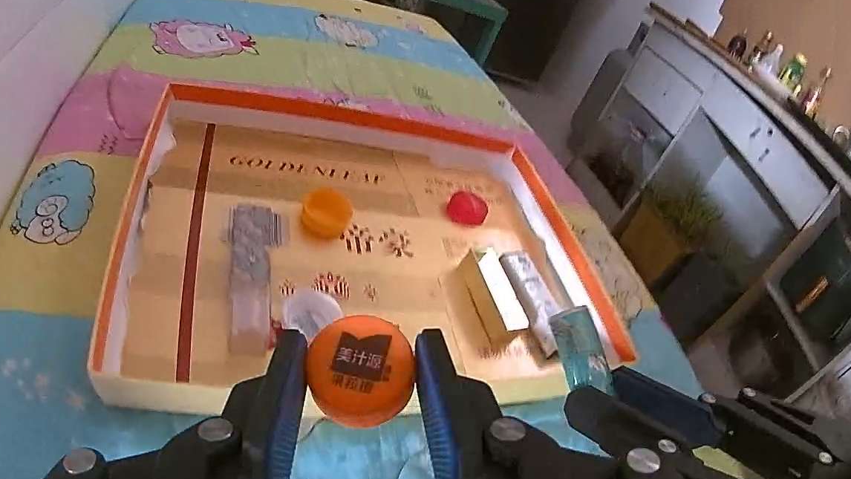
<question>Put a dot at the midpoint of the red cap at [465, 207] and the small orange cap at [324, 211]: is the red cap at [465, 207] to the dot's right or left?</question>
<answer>right</answer>
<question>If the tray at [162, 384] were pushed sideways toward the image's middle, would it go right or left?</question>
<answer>right</answer>
